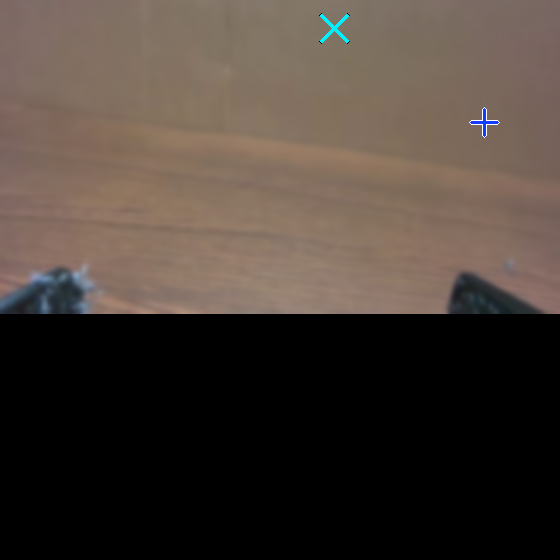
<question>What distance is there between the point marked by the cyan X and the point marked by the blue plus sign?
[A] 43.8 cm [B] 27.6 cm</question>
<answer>B</answer>
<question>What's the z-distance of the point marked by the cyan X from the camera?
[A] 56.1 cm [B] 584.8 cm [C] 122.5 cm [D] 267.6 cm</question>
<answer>A</answer>
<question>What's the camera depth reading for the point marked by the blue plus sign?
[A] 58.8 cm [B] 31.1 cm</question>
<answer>A</answer>
